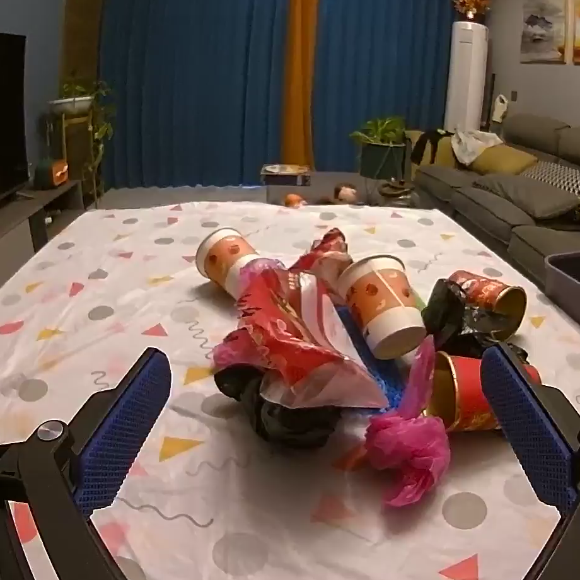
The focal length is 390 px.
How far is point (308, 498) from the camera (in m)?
0.21
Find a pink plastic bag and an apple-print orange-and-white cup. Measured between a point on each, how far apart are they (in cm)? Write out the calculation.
Pink plastic bag: pixel (409, 442), depth ~ 22.1 cm
Apple-print orange-and-white cup: pixel (377, 294), depth ~ 34.5 cm
Gap in the image plane ~ 8.3 cm
Depth gap = 34.5 - 22.1 = 12.4 cm
Straight-line distance = sqrt(gap in the image plane**2 + depth gap**2) = sqrt(8.3**2 + 12.4**2) = 14.9 cm
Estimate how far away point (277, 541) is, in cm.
17.9
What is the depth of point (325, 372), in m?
0.21
